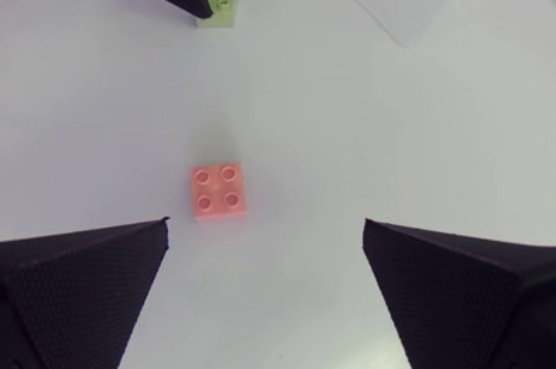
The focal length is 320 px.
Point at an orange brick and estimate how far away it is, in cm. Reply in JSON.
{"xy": [218, 190], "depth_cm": 18.8}
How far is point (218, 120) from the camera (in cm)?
22.7
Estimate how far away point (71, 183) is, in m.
0.205
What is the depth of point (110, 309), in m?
0.066
